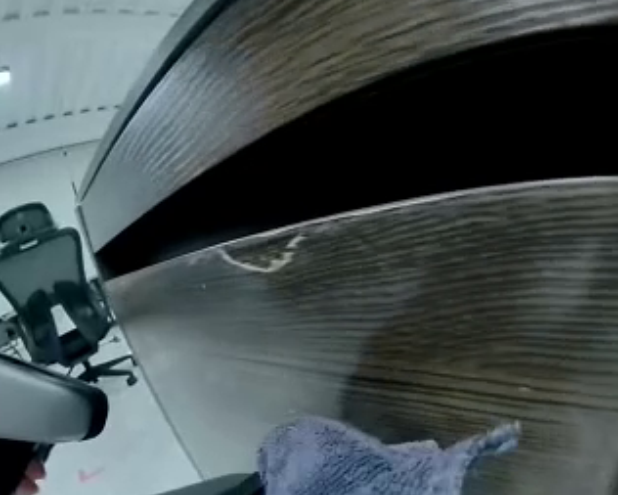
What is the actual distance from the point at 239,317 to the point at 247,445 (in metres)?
0.112

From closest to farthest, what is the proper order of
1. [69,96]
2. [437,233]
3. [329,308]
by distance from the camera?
1. [437,233]
2. [329,308]
3. [69,96]

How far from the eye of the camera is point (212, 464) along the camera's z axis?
9.53 inches

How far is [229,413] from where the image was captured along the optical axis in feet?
0.573

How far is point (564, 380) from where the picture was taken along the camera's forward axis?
0.058m

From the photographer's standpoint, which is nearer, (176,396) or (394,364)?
(394,364)

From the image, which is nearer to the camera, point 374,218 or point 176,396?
point 374,218

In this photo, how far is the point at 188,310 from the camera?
0.166 metres

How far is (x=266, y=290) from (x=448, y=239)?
72 mm

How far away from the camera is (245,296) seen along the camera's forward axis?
128mm

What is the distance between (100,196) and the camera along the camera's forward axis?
0.684 ft

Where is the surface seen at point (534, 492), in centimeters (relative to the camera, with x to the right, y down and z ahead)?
(8.0, 7.6, 6.4)

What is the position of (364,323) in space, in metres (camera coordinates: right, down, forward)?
(0.019, 0.025, 0.094)

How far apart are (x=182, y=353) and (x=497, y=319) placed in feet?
0.636

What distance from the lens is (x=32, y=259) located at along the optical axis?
1.175 metres

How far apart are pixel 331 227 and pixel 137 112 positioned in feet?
0.415

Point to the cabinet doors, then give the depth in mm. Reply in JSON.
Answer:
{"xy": [495, 317], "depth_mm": 69}

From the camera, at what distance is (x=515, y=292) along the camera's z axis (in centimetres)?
6.5
